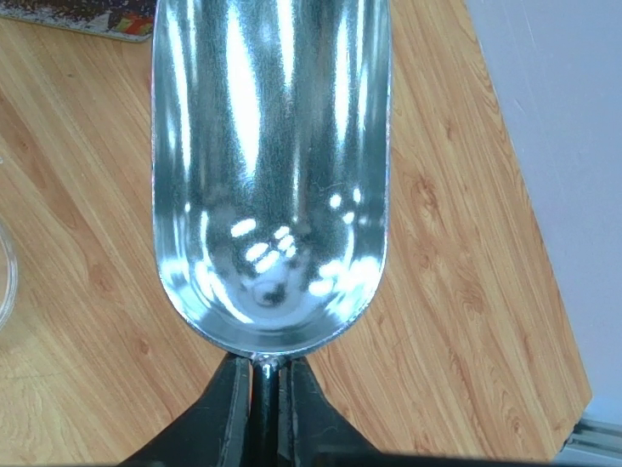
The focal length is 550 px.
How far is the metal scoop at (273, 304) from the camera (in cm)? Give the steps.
True span ≈ 4.3 cm
Edges: (173, 304), (367, 304)
Span in pixels = 367 - 173 = 194 px
Distance from the camera = focal length × true span / span in pixels = 550 × 4.3 / 194 = 12.2 cm
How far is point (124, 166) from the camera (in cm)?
33.2
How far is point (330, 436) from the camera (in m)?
0.09
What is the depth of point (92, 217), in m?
0.32
